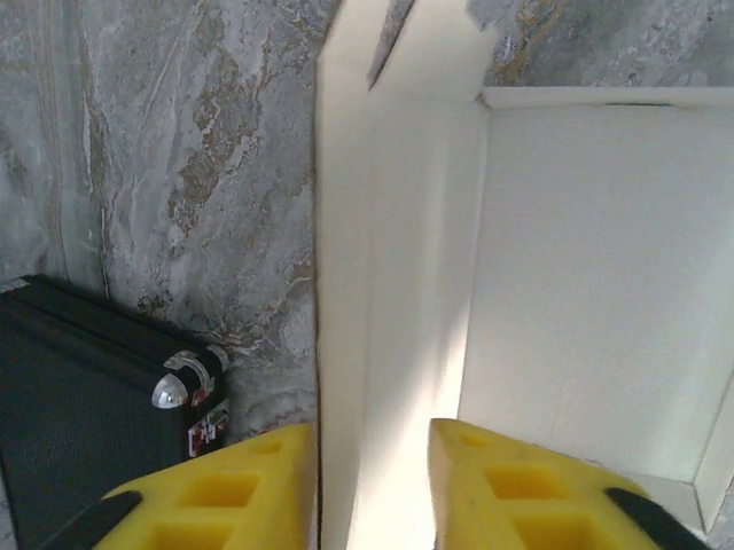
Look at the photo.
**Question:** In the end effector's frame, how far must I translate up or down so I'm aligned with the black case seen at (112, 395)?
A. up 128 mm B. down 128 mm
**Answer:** B

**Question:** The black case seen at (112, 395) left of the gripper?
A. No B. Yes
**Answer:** B

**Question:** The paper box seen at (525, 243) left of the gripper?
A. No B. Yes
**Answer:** A

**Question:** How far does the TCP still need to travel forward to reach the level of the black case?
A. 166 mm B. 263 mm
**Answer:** A

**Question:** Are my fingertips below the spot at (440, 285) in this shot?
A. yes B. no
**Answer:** A

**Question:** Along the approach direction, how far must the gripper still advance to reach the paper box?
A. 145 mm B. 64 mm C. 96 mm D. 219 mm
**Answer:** A

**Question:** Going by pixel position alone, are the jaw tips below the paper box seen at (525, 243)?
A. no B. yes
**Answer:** B

